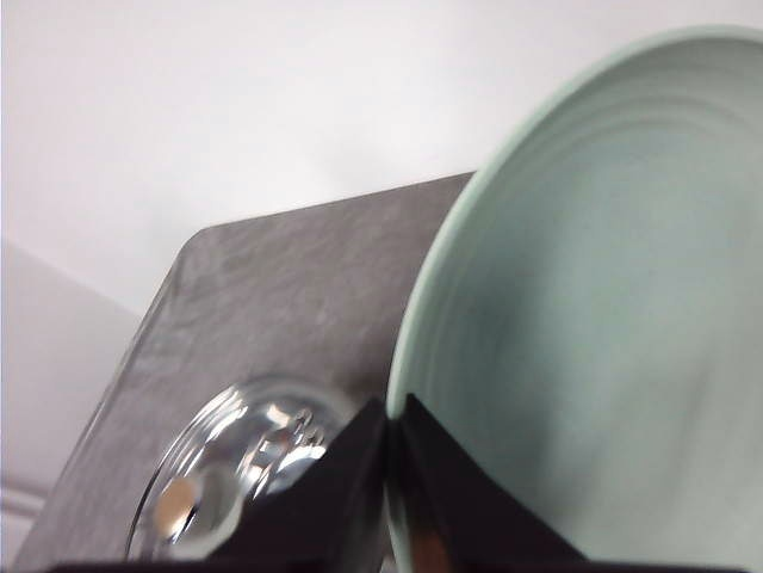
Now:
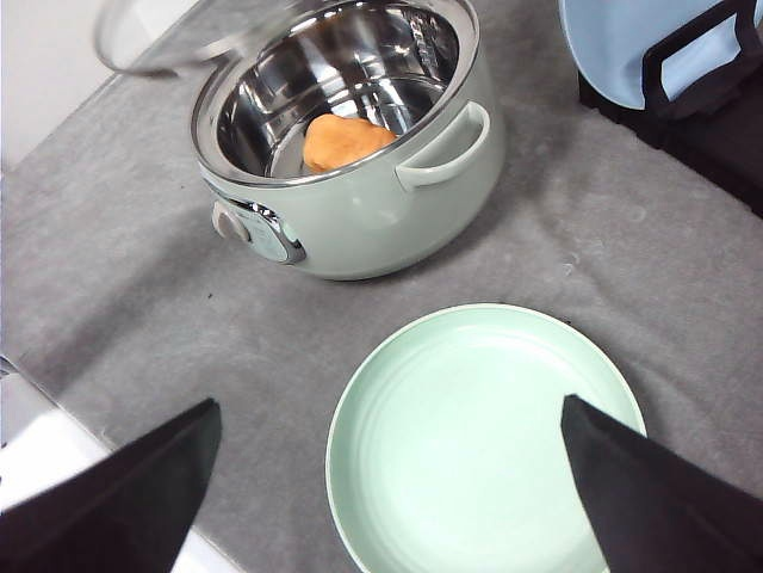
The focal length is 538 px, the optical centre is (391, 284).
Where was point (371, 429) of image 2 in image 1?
out of view
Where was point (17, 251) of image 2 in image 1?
out of view
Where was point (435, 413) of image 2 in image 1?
out of view
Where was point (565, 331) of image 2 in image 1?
out of view
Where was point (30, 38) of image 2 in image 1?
[21, 364]
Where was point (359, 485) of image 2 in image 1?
out of view
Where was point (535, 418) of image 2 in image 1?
out of view
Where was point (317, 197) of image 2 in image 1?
out of view
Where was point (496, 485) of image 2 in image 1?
out of view
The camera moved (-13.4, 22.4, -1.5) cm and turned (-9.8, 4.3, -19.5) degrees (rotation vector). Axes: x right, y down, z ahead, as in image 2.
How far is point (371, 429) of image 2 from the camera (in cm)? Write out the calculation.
Match in image 1: out of view, so can't triangulate
Depth by eye ≈ 38.0 cm
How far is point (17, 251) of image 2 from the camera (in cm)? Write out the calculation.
Match in image 1: out of view, so can't triangulate
Depth by eye ≈ 66.0 cm
